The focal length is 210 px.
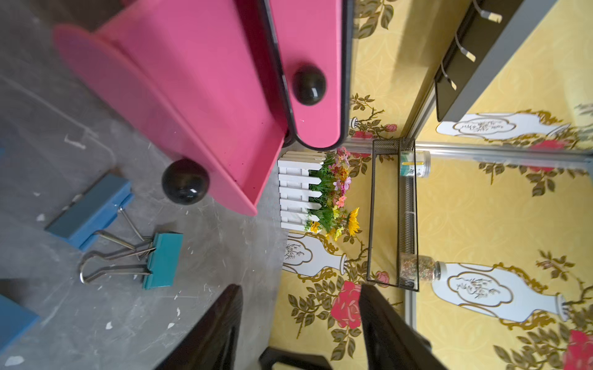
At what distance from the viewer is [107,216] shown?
16.1 centimetres

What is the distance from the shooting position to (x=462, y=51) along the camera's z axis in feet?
1.23

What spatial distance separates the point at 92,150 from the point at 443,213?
850mm

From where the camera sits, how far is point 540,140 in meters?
0.65

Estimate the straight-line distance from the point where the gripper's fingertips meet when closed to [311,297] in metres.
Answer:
0.67

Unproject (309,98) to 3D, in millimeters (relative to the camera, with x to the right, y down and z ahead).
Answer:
(10, -65, 175)

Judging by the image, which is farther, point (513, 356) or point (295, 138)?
point (513, 356)

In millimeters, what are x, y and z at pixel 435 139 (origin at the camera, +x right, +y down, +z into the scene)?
(493, -134, 741)

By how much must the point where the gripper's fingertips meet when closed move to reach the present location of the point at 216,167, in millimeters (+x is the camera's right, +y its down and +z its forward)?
(-57, -58, 49)

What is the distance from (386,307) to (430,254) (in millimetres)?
726

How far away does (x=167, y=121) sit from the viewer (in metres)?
0.11

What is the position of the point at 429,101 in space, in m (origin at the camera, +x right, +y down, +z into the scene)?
(0.356, -0.199, 0.557)

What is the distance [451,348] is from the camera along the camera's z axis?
0.57 metres

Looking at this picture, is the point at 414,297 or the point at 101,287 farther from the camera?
the point at 414,297

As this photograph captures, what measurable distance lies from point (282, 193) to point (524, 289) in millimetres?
734

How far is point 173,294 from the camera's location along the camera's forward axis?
24.6cm

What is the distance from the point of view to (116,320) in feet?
0.61

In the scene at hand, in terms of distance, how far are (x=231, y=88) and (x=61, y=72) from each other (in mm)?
114

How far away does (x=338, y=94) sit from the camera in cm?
19.3

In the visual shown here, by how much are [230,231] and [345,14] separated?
32.1cm

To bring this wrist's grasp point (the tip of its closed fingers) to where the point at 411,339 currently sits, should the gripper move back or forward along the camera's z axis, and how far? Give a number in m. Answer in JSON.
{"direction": "back", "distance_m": 0.032}

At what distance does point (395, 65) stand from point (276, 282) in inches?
25.82

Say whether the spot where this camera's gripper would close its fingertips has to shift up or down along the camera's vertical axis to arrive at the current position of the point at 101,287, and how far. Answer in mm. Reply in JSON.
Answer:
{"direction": "down", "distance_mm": 33}

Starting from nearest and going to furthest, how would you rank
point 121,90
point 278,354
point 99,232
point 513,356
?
1. point 121,90
2. point 99,232
3. point 278,354
4. point 513,356

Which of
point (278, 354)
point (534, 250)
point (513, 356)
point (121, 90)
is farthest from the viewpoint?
point (534, 250)

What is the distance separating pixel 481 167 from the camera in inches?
28.36
